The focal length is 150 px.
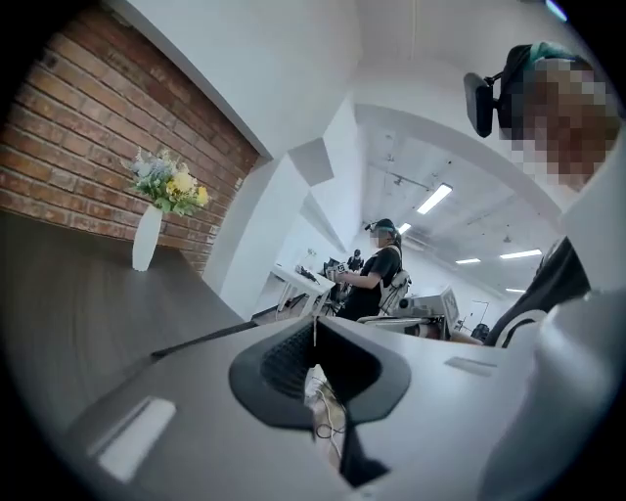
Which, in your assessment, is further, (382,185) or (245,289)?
(382,185)

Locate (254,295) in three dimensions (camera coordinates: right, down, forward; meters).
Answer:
(-0.446, 0.343, 1.032)

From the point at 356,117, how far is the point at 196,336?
149.1 cm

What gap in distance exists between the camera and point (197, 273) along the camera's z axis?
0.505m

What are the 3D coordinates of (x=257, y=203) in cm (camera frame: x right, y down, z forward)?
(-29.0, -23.6, 70.9)

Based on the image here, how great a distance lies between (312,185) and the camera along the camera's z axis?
1.068m

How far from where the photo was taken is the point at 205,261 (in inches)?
29.79

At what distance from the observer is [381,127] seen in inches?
34.53

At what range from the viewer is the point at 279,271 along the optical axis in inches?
51.25

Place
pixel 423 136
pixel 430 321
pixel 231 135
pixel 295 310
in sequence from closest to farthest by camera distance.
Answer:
pixel 430 321
pixel 231 135
pixel 423 136
pixel 295 310

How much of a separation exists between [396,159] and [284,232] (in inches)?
96.95

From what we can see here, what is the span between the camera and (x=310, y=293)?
1.207 m

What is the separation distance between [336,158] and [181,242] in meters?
1.050

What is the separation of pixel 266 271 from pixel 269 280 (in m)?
0.510

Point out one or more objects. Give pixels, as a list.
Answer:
- brick wall (59, 165)

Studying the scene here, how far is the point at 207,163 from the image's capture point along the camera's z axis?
1.761ft

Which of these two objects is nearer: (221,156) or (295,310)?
(221,156)

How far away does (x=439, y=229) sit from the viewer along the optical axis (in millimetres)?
3561
